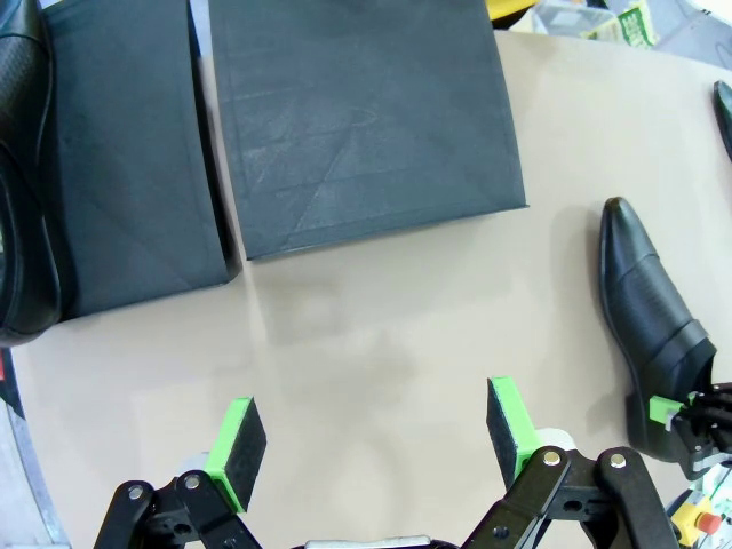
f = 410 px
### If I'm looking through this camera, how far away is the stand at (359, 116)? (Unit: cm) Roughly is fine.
27 cm

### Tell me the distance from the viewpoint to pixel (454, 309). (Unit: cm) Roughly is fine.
35 cm

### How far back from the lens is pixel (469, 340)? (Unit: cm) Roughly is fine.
35 cm

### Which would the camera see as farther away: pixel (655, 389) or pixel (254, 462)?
pixel (655, 389)

